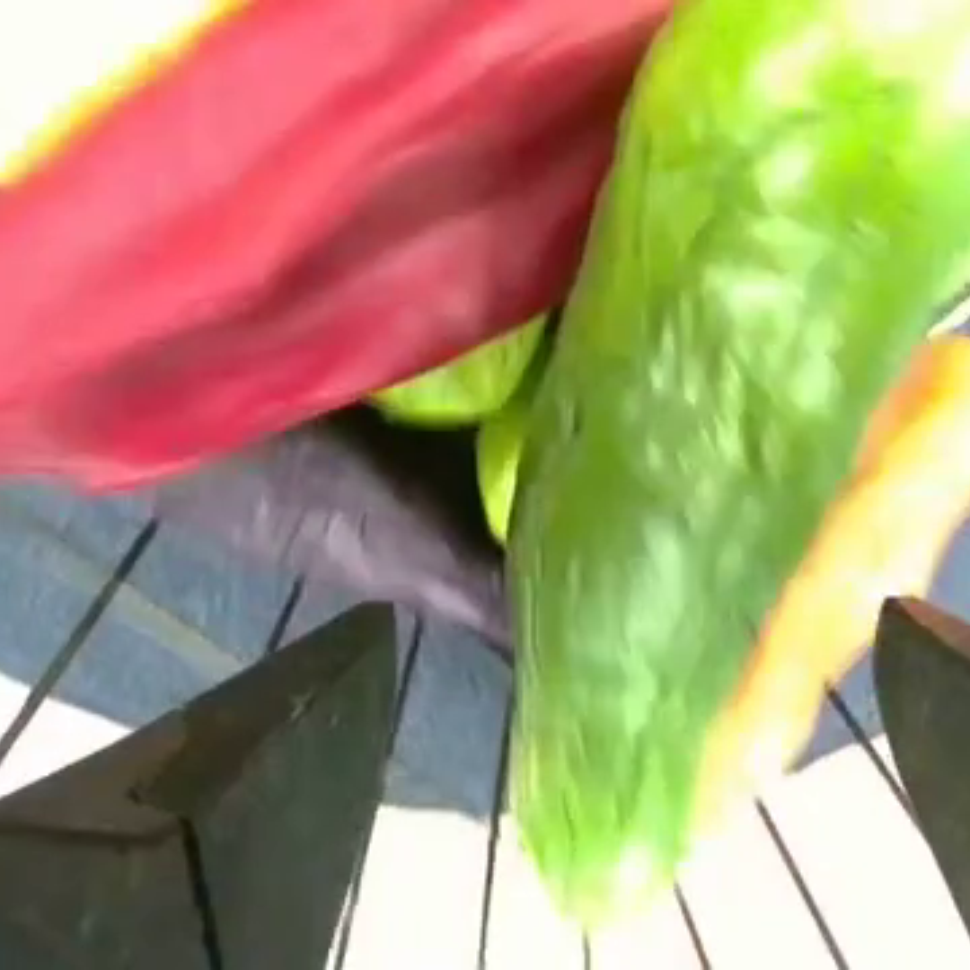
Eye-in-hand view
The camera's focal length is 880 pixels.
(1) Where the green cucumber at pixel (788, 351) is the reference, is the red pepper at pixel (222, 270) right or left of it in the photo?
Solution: left
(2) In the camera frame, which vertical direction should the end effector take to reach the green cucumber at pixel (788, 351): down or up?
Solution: up
